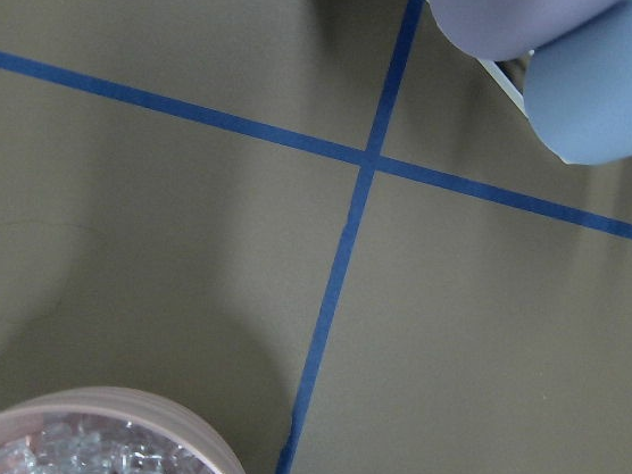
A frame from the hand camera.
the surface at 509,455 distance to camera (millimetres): 367
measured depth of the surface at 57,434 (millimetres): 324
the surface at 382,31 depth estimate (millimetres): 329
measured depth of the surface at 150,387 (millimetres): 356
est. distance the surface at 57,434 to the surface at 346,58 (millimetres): 290
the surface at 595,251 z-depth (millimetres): 350
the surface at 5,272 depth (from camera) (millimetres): 345
